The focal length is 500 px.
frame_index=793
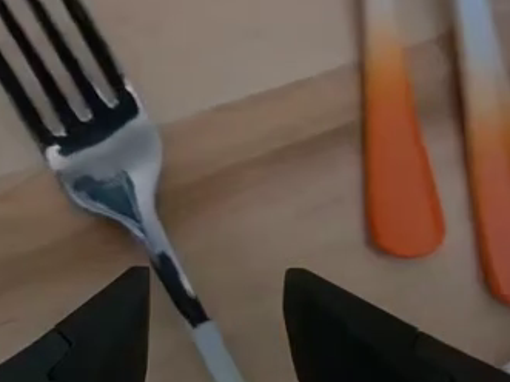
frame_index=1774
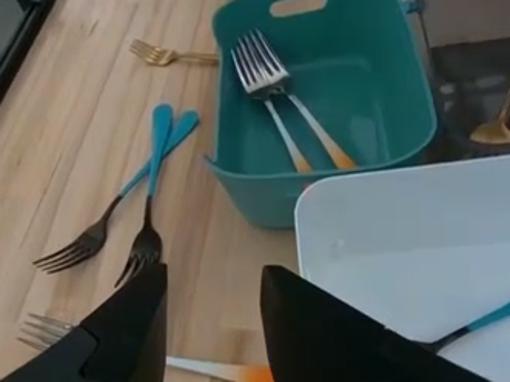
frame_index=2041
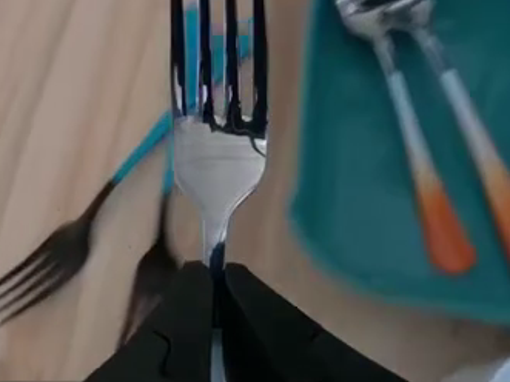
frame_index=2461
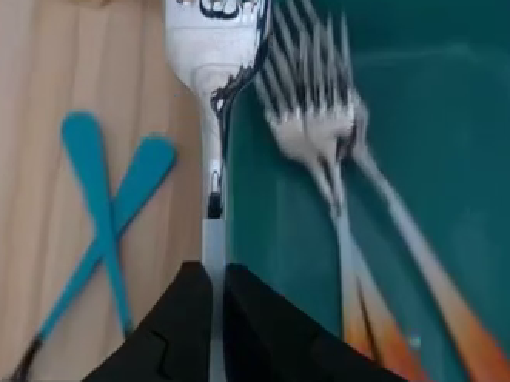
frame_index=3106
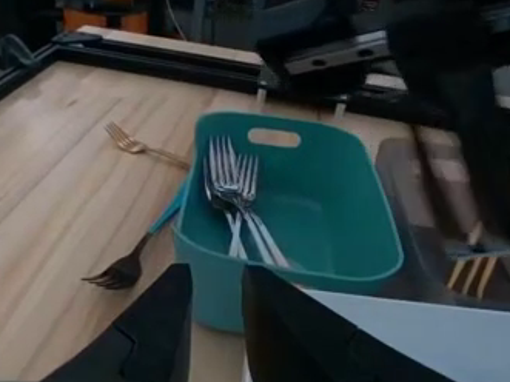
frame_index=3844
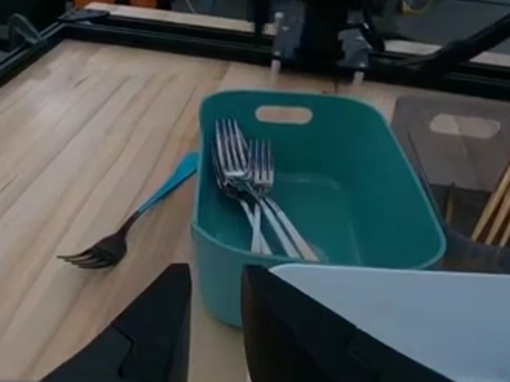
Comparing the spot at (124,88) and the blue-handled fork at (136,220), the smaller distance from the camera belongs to the blue-handled fork at (136,220).
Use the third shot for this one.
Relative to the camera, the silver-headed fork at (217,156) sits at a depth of 11.1 centimetres.
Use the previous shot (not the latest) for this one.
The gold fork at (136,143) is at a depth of 54.4 centimetres.
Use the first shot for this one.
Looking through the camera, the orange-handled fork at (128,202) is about 11.4 centimetres away.
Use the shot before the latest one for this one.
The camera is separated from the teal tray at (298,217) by 47.5 centimetres.
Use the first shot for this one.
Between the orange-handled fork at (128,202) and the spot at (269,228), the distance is 3.4 centimetres.
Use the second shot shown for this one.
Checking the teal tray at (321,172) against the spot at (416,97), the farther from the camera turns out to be the spot at (416,97).
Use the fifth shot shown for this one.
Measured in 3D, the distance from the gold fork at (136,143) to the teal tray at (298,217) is 20.0 centimetres.
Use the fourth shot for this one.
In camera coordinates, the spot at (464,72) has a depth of 24.5 centimetres.
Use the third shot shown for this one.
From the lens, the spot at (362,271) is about 23.8 centimetres away.
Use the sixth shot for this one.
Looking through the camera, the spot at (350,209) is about 44.1 centimetres away.
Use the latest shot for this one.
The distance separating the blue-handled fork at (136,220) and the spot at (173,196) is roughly 4.7 centimetres.
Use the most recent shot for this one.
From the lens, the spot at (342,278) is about 27.0 centimetres away.
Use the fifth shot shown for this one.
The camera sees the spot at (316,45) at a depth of 22.1 centimetres.
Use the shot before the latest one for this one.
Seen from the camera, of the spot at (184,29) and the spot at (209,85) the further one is the spot at (184,29).
